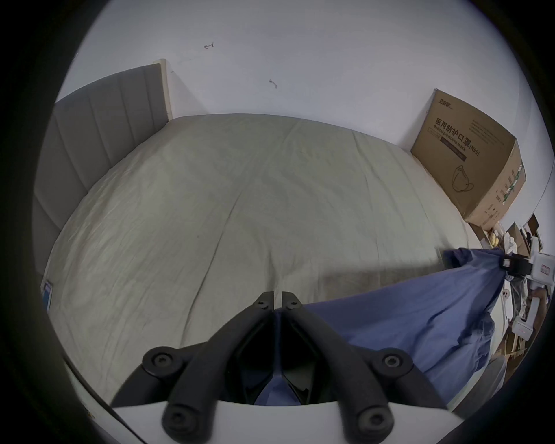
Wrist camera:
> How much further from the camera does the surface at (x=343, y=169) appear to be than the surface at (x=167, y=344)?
28.8 cm
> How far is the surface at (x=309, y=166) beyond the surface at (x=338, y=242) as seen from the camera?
14.4 cm
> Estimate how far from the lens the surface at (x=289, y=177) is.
36.9 cm
